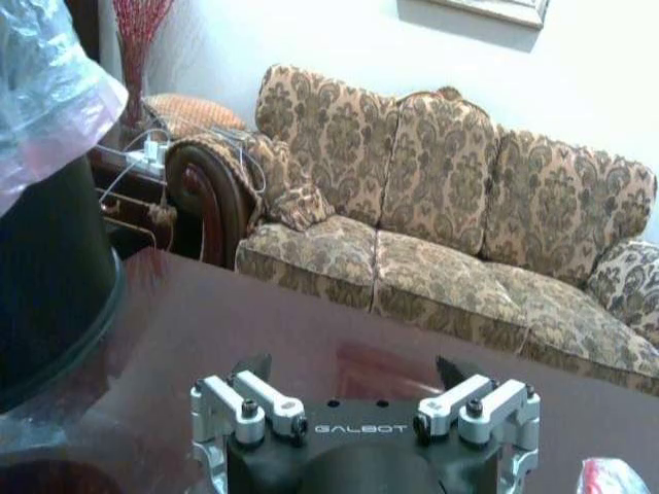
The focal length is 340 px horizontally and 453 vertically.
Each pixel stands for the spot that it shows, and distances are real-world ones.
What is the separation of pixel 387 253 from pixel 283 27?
129.1 centimetres

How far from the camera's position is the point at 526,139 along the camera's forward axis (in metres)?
1.75

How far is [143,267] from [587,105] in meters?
2.33

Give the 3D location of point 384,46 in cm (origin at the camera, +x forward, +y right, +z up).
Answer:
(199.8, 30.3, 92.0)

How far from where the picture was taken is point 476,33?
1924 mm

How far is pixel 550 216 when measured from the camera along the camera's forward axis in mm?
1723

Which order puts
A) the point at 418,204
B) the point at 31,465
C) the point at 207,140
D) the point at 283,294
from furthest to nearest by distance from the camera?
the point at 418,204 → the point at 207,140 → the point at 283,294 → the point at 31,465

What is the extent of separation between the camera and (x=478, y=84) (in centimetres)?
198.0

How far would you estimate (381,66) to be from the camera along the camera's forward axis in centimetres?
202.1

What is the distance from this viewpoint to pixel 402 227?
1.82m

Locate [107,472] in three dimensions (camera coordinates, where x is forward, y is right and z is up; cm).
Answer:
(41.3, -28.2, -20.6)

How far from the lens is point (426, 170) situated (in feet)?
5.88

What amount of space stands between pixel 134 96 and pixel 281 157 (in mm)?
1053

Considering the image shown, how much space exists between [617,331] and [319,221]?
4.122 ft

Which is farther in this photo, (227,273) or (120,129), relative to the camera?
(120,129)

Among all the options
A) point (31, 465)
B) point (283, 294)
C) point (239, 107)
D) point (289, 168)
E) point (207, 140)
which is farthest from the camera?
point (239, 107)

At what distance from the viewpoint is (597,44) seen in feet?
6.11

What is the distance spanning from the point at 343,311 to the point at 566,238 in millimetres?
1466

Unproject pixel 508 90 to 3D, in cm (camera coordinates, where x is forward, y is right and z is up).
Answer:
(196.6, 102.7, 71.7)

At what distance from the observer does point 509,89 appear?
1963mm

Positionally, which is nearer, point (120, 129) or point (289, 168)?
point (289, 168)

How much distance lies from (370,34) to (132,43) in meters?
1.41

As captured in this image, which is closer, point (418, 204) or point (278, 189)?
point (278, 189)
